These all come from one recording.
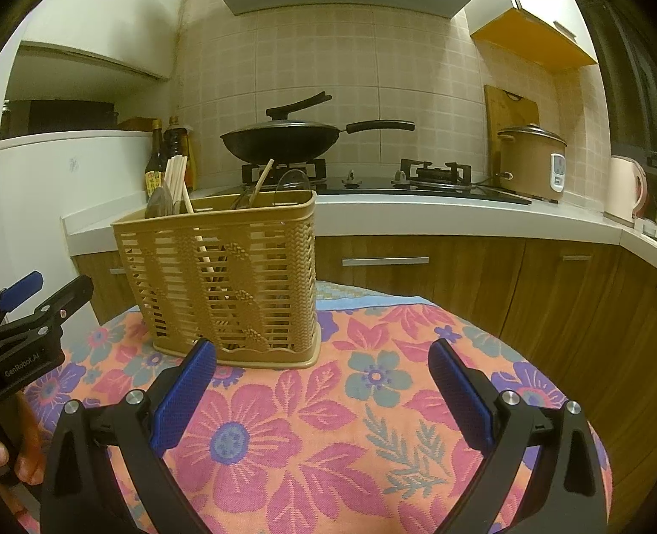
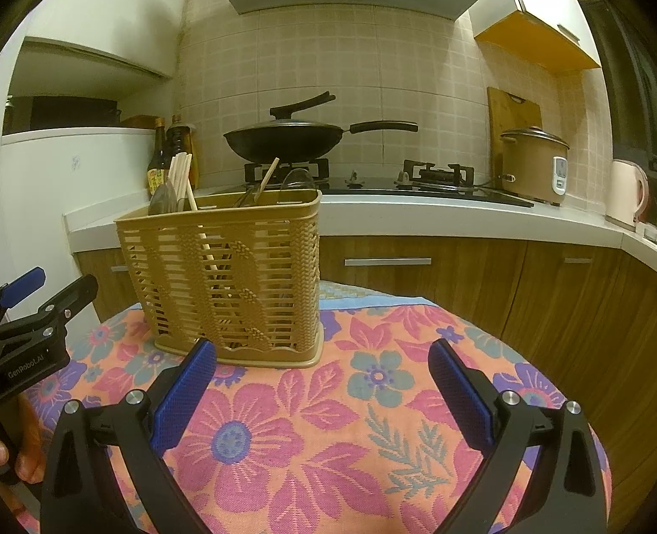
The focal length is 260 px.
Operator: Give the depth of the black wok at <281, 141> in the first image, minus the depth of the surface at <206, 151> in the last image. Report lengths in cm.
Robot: -33.8 centimeters
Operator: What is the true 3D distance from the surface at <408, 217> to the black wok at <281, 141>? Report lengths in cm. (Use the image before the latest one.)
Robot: 34.3 centimeters
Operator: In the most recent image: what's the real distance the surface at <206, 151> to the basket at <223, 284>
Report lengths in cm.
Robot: 91.4 centimeters
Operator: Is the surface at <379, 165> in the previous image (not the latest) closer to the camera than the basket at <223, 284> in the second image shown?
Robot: No
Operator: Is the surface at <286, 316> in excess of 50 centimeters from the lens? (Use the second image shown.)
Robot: No
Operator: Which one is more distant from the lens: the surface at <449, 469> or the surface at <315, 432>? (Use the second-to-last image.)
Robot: The surface at <315, 432>
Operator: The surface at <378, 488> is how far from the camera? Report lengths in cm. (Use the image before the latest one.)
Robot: 12.0 centimeters
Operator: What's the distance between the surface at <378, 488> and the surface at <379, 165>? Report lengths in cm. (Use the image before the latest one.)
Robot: 95.9 centimeters
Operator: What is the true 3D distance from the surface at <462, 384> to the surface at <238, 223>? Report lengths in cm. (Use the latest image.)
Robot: 16.0 centimeters
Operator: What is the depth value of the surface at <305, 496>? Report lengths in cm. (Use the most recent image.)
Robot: 11.6 centimeters
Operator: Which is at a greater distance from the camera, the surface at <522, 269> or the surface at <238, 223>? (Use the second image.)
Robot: The surface at <522, 269>
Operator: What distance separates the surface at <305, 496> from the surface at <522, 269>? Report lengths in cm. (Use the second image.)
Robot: 54.2 centimeters
